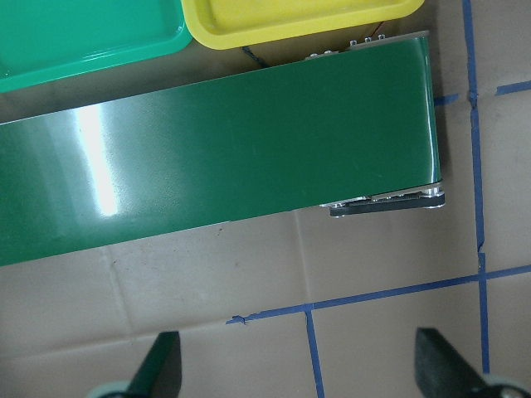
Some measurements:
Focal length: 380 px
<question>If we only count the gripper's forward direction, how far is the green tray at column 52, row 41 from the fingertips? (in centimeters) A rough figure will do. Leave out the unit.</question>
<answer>30</answer>
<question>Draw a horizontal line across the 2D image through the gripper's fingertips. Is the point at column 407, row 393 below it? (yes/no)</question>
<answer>Yes</answer>
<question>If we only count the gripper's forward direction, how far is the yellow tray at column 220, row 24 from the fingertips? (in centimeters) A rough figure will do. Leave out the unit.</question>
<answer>30</answer>
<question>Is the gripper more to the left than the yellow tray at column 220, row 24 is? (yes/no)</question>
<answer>No</answer>
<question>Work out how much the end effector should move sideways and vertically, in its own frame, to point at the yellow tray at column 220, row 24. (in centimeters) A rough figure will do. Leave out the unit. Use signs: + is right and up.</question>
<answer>[-7, 23]</answer>
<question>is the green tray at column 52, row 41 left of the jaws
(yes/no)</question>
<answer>Yes</answer>
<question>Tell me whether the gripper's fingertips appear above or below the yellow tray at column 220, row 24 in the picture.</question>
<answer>Below</answer>
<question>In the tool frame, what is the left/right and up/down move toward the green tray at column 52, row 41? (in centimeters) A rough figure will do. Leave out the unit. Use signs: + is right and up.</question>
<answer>[-26, 21]</answer>
